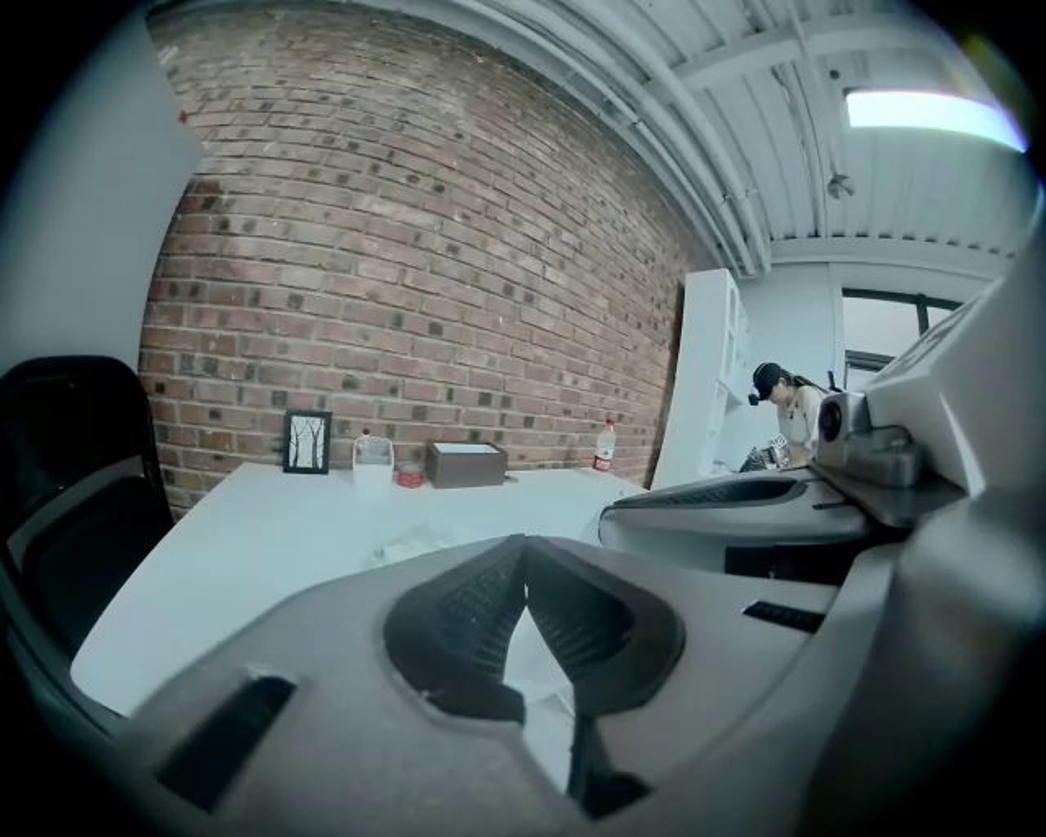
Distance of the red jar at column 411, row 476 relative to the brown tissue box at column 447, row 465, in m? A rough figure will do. 0.09
